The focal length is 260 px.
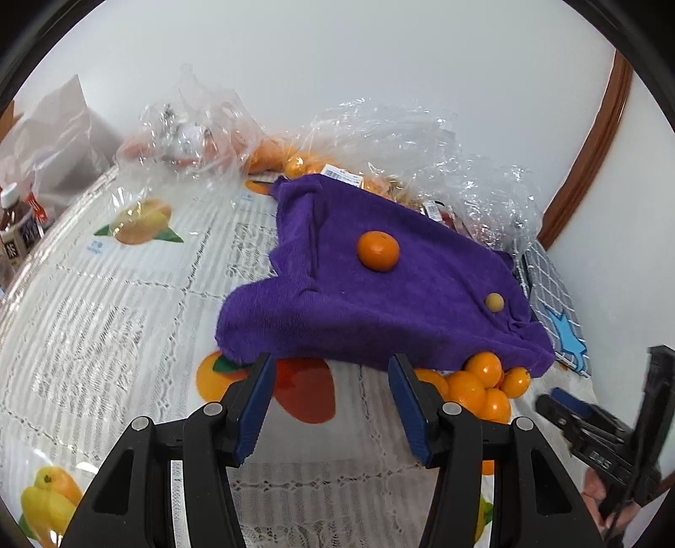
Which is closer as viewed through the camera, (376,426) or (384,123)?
(376,426)

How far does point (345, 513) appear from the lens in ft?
0.329

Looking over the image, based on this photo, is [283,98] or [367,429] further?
[283,98]

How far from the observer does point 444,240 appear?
346mm

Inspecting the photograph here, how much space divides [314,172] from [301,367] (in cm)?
27.9

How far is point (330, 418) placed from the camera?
13.9 centimetres

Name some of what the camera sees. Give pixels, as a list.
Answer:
- counter (106, 320)

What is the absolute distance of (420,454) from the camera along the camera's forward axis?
0.221ft

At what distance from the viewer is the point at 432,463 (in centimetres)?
6.1

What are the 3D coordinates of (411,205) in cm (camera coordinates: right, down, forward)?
(11.7, -13.2, 36.5)

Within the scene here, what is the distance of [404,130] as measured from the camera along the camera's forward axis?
0.362 metres

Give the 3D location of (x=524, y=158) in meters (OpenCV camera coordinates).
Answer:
(0.461, -0.323, 0.438)

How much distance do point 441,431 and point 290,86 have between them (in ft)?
1.513

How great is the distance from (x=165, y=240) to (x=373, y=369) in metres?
0.194

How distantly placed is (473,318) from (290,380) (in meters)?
0.220

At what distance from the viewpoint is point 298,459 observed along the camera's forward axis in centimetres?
11.5

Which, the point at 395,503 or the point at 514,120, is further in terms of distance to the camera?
the point at 514,120

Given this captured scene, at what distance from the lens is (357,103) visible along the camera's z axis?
0.315 meters
